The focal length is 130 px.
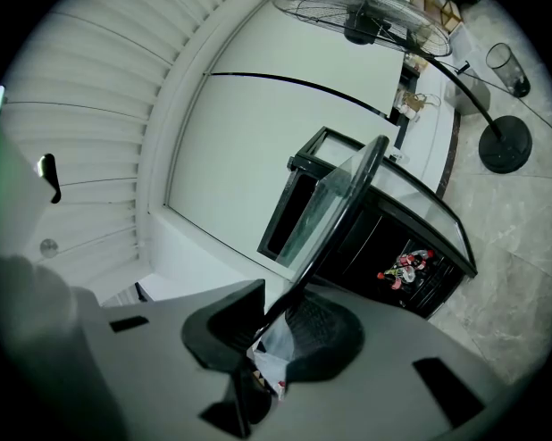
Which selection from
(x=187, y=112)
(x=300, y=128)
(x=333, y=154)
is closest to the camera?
(x=333, y=154)

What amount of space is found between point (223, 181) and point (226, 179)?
3.7 centimetres

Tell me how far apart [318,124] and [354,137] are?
0.992 ft

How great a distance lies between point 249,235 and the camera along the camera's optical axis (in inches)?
51.77

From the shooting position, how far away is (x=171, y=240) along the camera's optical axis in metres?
1.409

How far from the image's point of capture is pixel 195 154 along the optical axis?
127.4 cm

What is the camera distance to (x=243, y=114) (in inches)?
40.75

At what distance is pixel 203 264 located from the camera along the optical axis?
1.322 metres

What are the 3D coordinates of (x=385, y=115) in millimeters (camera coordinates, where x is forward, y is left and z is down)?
(741, -905, -863)

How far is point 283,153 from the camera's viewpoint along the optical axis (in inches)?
40.90

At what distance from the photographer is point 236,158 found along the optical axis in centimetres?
115.7

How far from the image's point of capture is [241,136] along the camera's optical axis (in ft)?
3.581

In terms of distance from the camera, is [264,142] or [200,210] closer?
[264,142]

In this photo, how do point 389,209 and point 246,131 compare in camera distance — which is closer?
point 389,209

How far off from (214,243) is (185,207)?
24.30 inches

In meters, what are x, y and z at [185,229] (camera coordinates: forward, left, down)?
(1.377, 1.041, 0.112)

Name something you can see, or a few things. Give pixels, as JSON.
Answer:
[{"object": "rimmed pane", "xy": [337, 208]}]

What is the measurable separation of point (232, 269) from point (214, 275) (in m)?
0.286
